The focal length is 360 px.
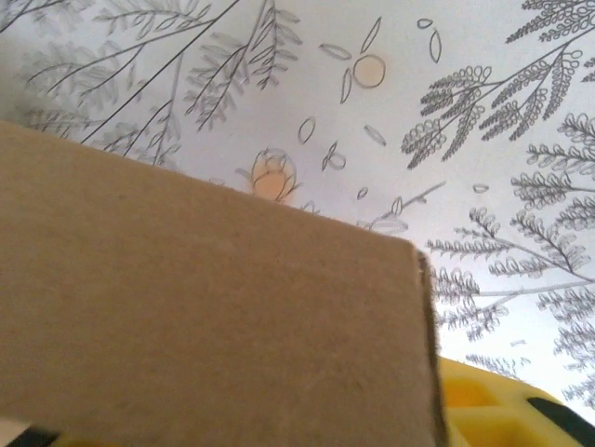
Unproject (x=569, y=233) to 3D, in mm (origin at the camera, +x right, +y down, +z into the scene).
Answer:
(82, 3, 110)

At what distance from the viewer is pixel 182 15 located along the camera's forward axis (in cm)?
11.3

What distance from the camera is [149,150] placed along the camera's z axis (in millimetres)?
135

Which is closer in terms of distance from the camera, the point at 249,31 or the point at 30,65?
the point at 249,31

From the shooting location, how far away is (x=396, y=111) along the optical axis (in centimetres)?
10.8

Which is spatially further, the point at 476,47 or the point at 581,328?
the point at 581,328

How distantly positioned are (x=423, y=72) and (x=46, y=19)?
12.8 centimetres

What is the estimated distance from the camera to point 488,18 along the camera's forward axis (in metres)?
0.094

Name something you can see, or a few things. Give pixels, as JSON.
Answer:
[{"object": "cardboard panel", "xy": [205, 308]}]

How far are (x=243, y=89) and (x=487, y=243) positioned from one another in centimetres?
9.4

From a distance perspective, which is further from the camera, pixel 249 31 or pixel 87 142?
pixel 87 142

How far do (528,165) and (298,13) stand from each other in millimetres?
80

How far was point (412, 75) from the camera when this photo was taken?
10.4cm

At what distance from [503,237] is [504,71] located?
5.0cm

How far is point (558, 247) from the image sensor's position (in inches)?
4.41

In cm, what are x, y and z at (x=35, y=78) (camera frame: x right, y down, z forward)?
(-9.9, -5.4, 13.5)

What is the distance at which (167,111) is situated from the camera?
12.7 cm

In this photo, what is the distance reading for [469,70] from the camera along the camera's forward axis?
0.099 meters
